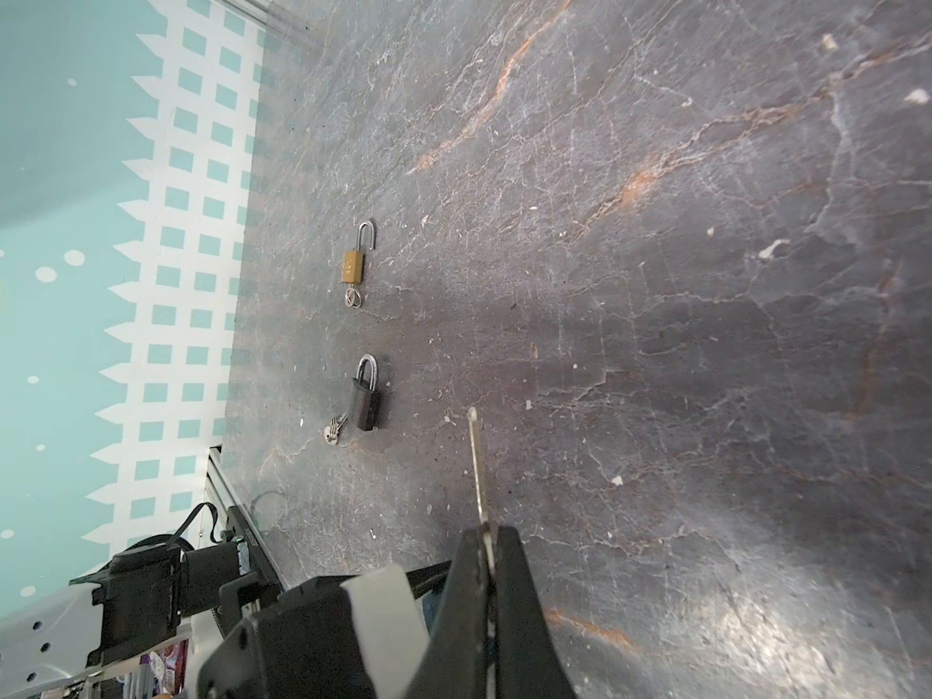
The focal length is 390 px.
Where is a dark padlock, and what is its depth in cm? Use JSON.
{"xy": [367, 399], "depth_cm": 28.8}
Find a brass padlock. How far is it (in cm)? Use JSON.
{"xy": [355, 258], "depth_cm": 32.2}
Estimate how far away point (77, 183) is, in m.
0.568
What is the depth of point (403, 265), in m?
0.284
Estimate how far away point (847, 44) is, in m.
0.117
